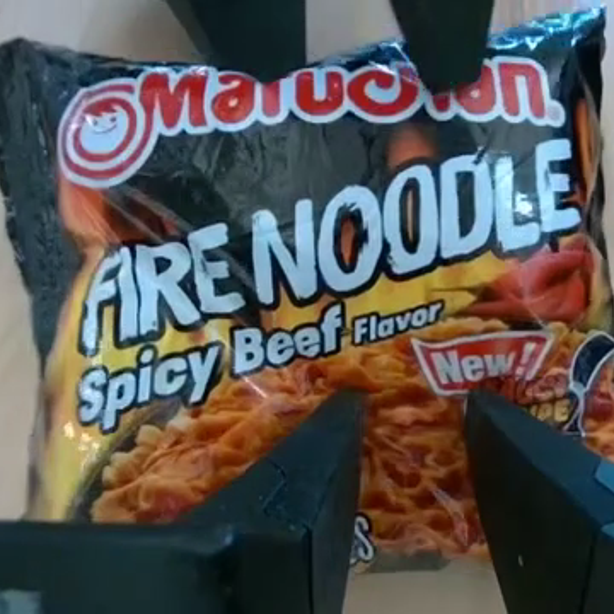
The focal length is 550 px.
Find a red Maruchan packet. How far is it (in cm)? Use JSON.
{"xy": [307, 236], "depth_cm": 11.2}
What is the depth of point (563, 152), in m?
0.11
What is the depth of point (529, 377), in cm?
11.1
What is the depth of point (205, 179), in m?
0.11
